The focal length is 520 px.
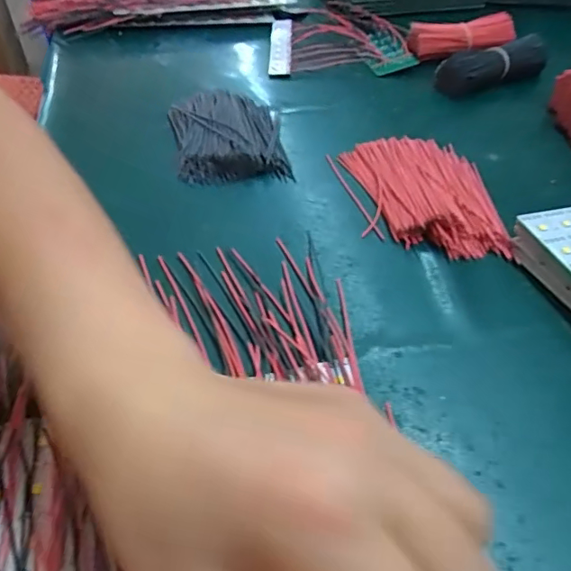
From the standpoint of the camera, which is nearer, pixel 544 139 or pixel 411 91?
pixel 544 139

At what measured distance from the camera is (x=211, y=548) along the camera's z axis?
0.129 meters

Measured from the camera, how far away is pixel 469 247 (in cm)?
36.1

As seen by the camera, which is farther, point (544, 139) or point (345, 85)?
point (345, 85)

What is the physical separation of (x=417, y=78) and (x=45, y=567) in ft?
1.774

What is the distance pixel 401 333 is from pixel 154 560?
20.8 centimetres

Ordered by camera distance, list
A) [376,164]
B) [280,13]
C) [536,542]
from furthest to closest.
[280,13] > [376,164] > [536,542]

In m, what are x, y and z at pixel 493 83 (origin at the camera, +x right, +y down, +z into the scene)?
(0.214, -0.207, 0.528)

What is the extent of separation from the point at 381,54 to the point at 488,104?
0.144 meters

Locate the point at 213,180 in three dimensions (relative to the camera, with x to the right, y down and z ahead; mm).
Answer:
(-59, -87, 427)

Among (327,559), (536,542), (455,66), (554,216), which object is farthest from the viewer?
(455,66)

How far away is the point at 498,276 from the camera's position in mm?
343

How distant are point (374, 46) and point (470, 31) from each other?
106 mm

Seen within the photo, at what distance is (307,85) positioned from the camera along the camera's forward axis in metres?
0.559

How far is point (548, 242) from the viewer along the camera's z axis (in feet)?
1.088

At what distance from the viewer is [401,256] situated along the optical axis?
14.27 inches

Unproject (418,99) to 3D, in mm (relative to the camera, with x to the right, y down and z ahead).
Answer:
(135, -189, 524)

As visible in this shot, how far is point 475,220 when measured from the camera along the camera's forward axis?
37.2 centimetres

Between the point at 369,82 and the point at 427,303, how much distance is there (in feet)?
1.058

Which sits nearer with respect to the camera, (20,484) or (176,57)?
(20,484)

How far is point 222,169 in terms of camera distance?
427mm

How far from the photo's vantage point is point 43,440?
0.843ft

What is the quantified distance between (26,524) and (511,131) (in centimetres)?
47.6
